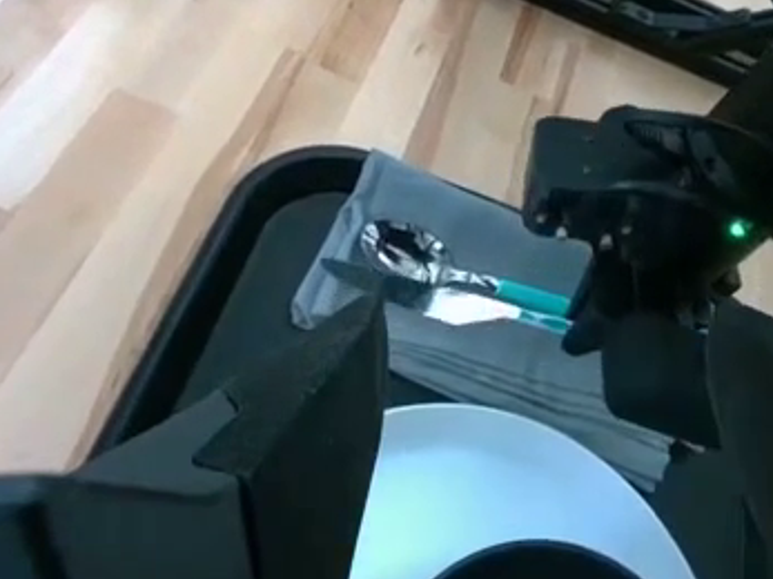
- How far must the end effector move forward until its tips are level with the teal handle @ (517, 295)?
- 11.5 in
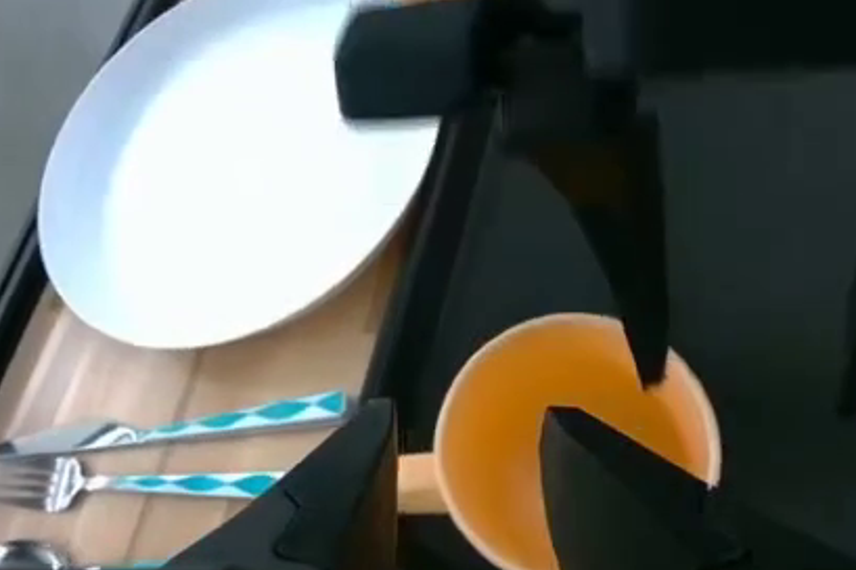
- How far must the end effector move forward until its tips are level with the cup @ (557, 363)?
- 4.6 in
